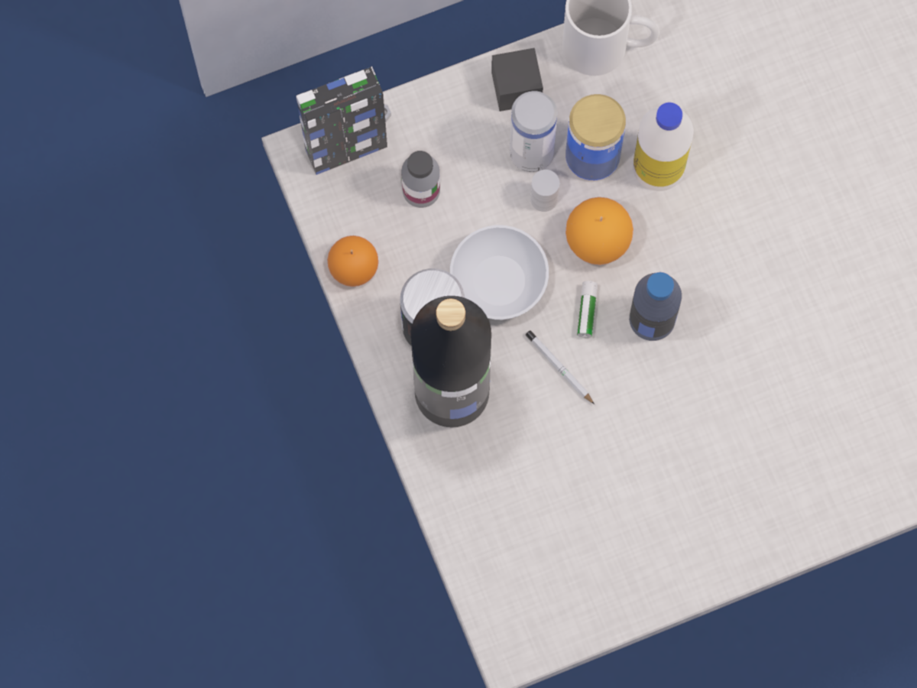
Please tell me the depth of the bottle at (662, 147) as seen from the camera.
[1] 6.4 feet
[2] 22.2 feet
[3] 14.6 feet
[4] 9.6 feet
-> 4
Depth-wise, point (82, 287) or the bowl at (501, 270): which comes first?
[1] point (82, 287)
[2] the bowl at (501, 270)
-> 2
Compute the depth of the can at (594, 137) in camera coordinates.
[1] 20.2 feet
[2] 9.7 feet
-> 2
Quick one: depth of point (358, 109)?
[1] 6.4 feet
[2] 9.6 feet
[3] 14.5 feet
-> 2
